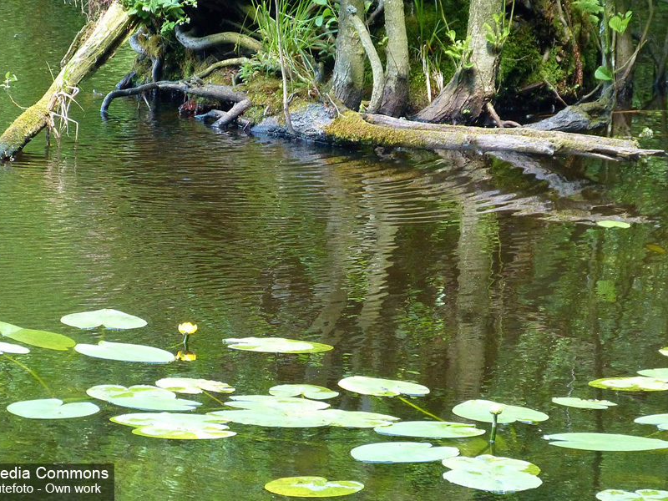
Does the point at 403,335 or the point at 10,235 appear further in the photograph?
the point at 10,235

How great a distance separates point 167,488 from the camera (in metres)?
5.56

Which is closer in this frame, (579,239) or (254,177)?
(579,239)

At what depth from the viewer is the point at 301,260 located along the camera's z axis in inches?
420

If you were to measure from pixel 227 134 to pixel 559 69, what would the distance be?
4731 mm

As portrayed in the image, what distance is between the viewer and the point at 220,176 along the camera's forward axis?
48.8 feet

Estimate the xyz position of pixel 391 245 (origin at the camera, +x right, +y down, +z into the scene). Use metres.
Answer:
(0.34, -0.03, 11.34)

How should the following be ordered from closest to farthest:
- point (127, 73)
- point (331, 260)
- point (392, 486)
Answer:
point (392, 486)
point (331, 260)
point (127, 73)

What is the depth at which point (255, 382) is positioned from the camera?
7.11 metres

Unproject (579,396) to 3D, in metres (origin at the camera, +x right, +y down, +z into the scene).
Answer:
(0.91, 0.54, 7.04)

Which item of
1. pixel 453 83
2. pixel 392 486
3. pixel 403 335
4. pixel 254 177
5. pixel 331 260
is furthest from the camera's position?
pixel 453 83

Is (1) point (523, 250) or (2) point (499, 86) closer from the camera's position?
(1) point (523, 250)

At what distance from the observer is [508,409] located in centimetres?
611

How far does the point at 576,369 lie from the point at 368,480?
214 centimetres

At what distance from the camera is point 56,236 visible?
36.9 ft

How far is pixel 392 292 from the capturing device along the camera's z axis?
9.65 m

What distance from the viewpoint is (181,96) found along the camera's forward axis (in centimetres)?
2293

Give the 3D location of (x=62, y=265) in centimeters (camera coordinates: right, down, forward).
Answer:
(-144, 8, 1006)

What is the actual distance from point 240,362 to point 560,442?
2327mm

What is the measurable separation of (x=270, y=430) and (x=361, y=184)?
331 inches

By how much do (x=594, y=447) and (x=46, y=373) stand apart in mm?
2581

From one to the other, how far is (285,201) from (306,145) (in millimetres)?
4414

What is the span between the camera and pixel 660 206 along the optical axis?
43.5 ft
